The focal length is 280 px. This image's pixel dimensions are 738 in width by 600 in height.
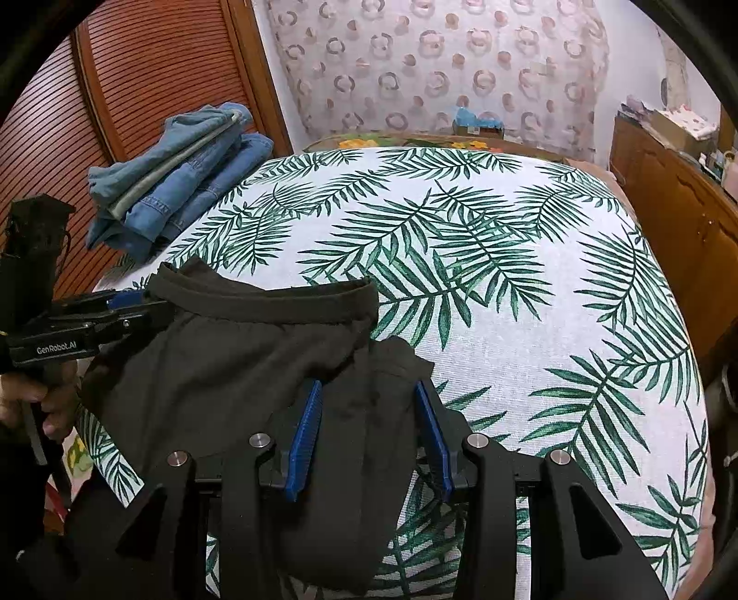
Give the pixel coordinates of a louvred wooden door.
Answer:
[139,93]

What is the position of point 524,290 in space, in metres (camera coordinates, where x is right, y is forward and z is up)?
(0.095, 0.156, 0.017)

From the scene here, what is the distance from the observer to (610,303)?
0.448 ft

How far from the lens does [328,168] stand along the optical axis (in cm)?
32.8

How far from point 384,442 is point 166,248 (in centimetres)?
33.5

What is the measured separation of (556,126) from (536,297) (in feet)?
6.152

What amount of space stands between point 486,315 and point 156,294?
226mm

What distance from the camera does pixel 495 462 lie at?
0.218 ft

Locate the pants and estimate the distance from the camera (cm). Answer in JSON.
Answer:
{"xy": [231, 360], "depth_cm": 14.5}

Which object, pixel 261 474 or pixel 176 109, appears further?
pixel 176 109

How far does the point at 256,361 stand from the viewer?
147 millimetres

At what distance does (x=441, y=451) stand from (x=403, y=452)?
3.7 centimetres

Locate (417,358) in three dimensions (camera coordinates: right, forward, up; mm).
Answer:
(25, 139, -20)

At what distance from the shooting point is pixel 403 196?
0.806 ft

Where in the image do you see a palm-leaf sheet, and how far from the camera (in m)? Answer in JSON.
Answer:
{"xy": [508, 277], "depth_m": 0.164}

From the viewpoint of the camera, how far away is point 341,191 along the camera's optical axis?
273 millimetres

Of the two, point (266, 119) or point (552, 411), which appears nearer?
point (552, 411)

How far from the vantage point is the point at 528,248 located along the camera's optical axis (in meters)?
0.178

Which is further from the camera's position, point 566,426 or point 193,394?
point 193,394

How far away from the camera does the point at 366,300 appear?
153 millimetres
